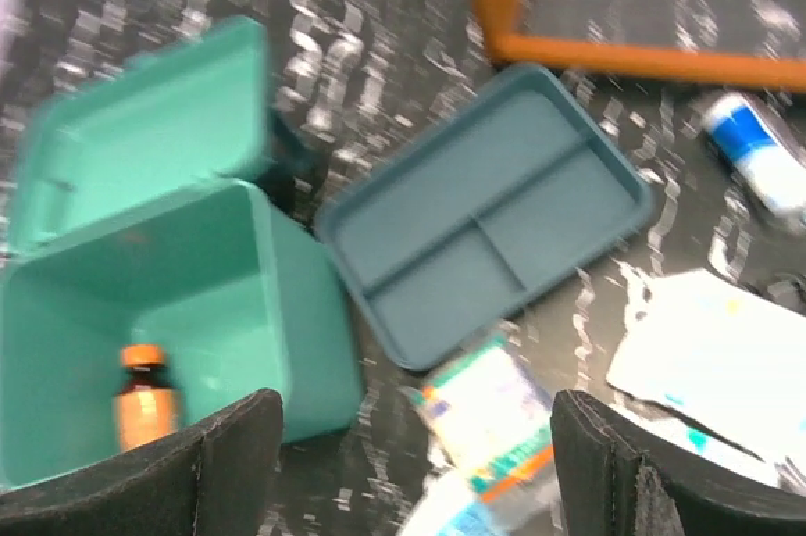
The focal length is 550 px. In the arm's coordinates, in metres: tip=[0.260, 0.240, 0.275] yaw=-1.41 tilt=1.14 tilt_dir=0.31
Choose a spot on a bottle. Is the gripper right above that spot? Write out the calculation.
Bottle: pixel (146, 399)
Going straight down, the gripper lands at: (533, 440)
Gap right in the image ≈ -0.292 m
Gap up in the image ≈ 0.036 m
Image right, in the arm's axes = (cos(yaw), sin(yaw)) = (cos(-1.41), sin(-1.41)) = (0.160, -0.987)
Image up, in the arm's axes = (-sin(yaw), cos(yaw)) = (0.987, 0.160)
Move = gap right × image right + gap up × image up = -0.292 × (0.160, -0.987) + 0.036 × (0.987, 0.160) = (-0.011, 0.294) m
Target = tip + move = (0.260, 0.240) + (-0.011, 0.294) = (0.249, 0.534) m
Distance to move = √((-0.011)² + 0.294²) = 0.294 m
Lined up (within 0.02 m)? 0.294 ≥ 0.02, so no
